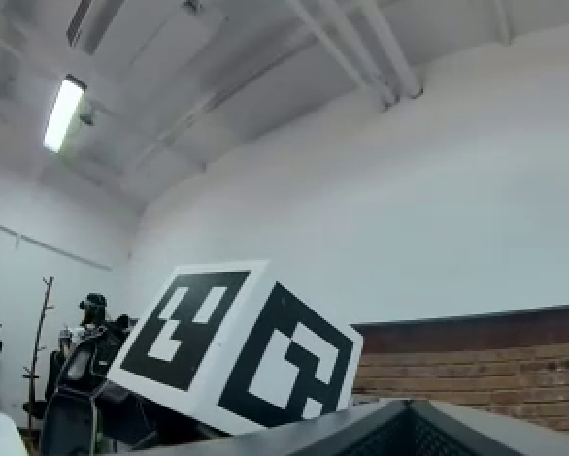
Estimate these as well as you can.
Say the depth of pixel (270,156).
Around 2.52 m.
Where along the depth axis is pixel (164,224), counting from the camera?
3.78 m, roughly.
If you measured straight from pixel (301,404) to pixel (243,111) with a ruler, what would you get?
It comes to 2.72 m.
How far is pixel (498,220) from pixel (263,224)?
I'd say 1.58 m.
